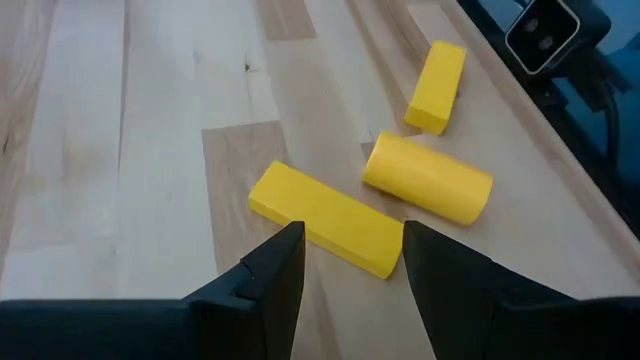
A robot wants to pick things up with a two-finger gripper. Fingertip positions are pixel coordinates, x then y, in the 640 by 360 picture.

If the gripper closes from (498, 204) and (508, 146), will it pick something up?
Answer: No

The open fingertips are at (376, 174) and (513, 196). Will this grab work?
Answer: No

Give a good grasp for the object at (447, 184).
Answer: [[342, 159], [492, 218]]

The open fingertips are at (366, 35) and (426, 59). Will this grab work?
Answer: No

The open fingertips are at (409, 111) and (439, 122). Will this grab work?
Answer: No

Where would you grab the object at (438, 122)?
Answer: [[401, 76], [466, 101]]

